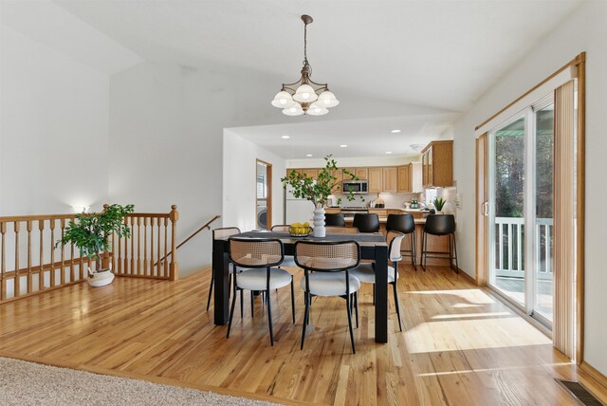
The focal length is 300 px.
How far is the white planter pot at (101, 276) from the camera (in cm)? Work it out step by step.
Opposite edges: (88, 277), (114, 276)
Real size ≈ 34.6 cm
Size in pixels = √((114 − 88)² + (277 − 276)²) = 26 px
Distance = focal length × real size / size in pixels = 300 × 34.6 / 26 = 399.2 cm
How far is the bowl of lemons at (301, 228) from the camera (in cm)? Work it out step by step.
Opposite edges: (288, 230), (312, 229)
Real size ≈ 21.9 cm
Size in pixels = √((312 − 288)² + (230 − 229)²) = 24 px
Distance = focal length × real size / size in pixels = 300 × 21.9 / 24 = 273.8 cm
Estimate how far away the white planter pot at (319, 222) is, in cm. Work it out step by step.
Opposite edges: (319, 207), (319, 237)
Real size ≈ 27.1 cm
Size in pixels = 237 − 207 = 30 px
Distance = focal length × real size / size in pixels = 300 × 27.1 / 30 = 271.0 cm
